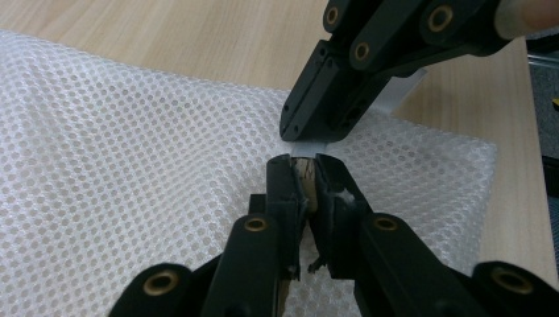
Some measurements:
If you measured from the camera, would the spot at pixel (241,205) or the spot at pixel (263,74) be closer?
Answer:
The spot at pixel (241,205)
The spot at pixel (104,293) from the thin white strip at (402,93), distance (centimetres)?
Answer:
Around 14.9 centimeters
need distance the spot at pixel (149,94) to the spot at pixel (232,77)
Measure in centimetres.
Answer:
Around 4.1 centimeters
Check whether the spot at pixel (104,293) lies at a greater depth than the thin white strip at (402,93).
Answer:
No
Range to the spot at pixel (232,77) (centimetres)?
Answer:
Around 14.4 centimeters
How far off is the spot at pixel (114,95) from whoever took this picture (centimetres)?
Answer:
Around 13.5 centimeters
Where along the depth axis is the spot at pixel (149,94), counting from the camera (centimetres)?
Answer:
Around 13.6 centimeters
